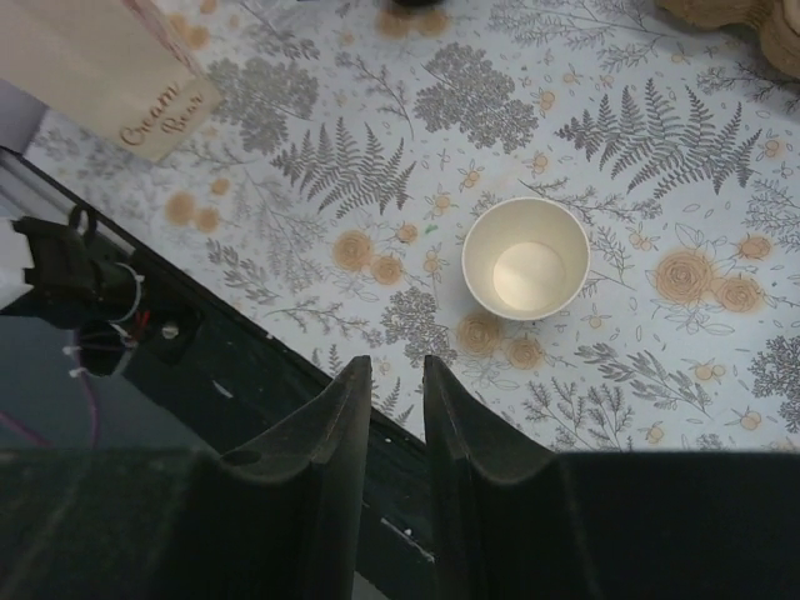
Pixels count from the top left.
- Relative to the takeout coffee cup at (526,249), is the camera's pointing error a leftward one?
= yes
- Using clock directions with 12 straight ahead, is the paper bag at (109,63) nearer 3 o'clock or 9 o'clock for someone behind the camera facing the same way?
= 9 o'clock
